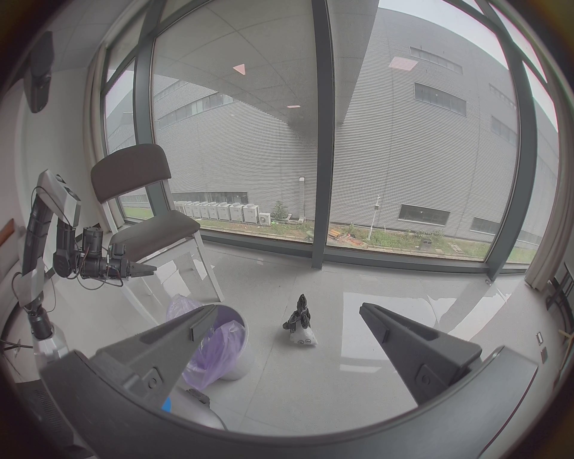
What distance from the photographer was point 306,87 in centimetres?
59.1

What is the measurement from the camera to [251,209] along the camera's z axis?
1.016m

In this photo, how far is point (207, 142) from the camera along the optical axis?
879 mm

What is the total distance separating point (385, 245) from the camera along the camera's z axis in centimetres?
83.5

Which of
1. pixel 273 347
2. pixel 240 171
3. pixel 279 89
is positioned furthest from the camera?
pixel 240 171

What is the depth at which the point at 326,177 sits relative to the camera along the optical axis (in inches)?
25.09

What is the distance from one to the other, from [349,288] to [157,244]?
2.793 feet

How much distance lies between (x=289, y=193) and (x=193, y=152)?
762mm

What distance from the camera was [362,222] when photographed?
82.5 centimetres

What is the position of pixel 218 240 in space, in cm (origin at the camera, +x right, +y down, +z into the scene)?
(-50.9, 8.3, 113.3)

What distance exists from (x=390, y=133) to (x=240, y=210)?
988 millimetres

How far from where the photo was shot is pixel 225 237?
1115 mm

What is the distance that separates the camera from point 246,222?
1.074 metres

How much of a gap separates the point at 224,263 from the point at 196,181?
2.127ft

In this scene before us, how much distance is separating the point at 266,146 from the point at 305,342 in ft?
3.129

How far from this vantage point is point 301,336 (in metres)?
0.518

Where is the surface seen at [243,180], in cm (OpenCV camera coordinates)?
(-26.7, -30.9, 93.6)

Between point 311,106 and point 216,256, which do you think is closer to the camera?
point 311,106

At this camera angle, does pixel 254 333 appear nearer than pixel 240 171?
Yes

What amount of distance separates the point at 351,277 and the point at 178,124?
155.4 centimetres

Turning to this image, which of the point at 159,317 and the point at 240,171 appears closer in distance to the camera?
the point at 159,317

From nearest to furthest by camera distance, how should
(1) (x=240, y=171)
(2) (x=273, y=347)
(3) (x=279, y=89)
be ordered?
(2) (x=273, y=347), (3) (x=279, y=89), (1) (x=240, y=171)

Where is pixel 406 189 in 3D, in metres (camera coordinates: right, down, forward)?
(0.623, -0.203, 0.662)
